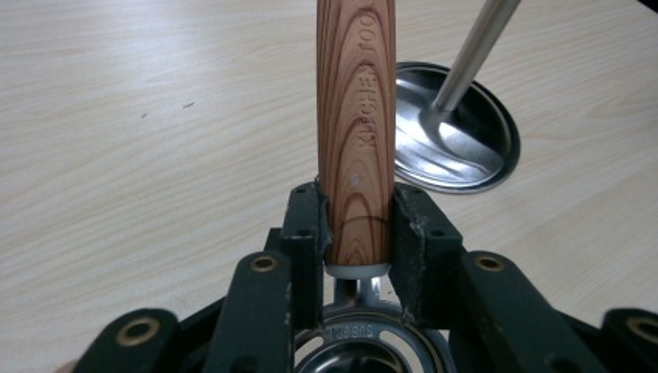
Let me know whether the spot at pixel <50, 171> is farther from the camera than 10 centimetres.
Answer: Yes
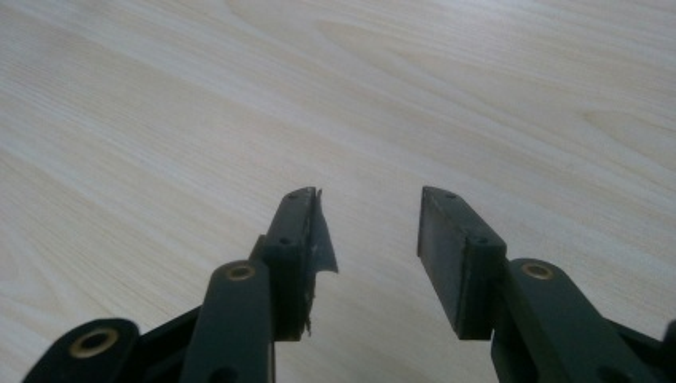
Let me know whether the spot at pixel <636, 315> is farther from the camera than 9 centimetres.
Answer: Yes
